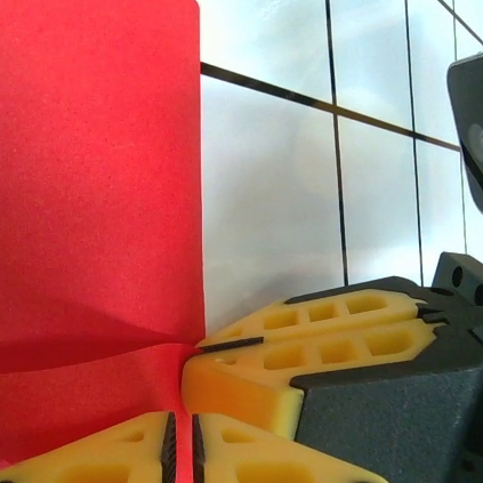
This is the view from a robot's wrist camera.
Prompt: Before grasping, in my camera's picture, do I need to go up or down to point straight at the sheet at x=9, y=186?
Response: up

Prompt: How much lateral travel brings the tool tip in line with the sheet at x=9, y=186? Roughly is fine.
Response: 38 millimeters left

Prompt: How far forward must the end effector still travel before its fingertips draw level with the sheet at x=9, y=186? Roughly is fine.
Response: ~26 millimeters

